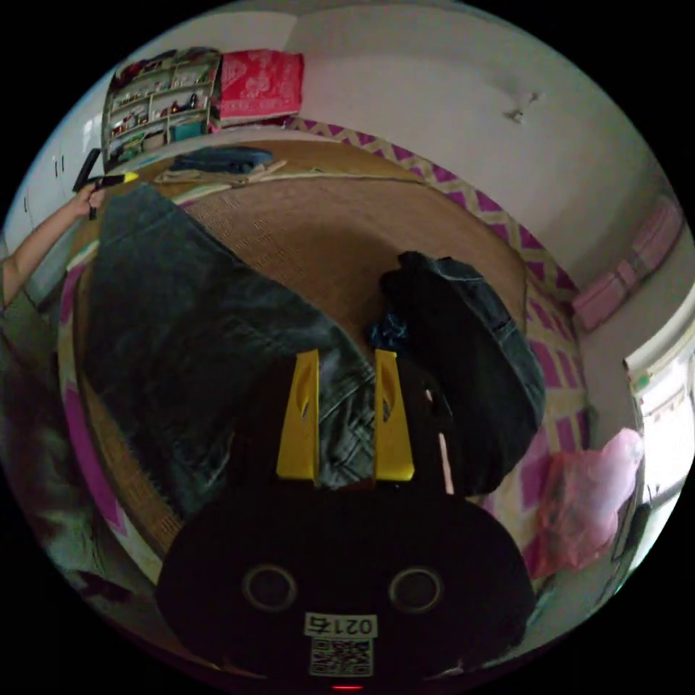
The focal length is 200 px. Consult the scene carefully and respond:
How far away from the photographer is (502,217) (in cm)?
143.9

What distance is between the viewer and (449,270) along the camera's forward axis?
448mm

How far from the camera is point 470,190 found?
147.9cm

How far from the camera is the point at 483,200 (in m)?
1.458
